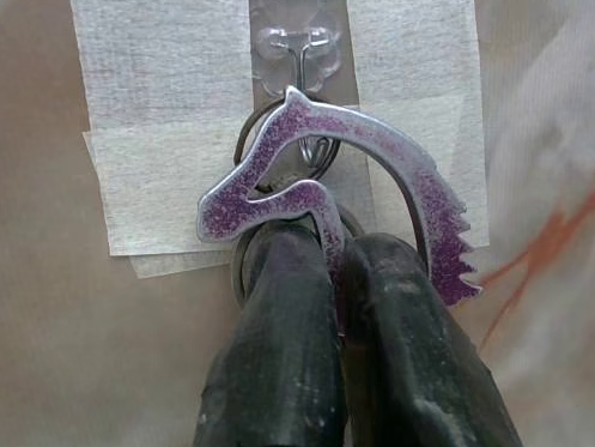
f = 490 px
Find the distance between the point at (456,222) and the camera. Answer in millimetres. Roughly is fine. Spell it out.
One hundred fifteen millimetres
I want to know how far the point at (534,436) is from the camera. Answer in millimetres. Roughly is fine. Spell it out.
One hundred sixty-two millimetres
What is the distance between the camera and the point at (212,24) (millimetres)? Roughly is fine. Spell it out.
Ninety-nine millimetres
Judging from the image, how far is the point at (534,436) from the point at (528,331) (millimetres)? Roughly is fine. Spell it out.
Forty-three millimetres
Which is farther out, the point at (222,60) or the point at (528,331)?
The point at (528,331)
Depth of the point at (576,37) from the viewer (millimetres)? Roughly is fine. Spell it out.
One hundred twenty-five millimetres
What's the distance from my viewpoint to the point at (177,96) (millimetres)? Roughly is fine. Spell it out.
One hundred millimetres
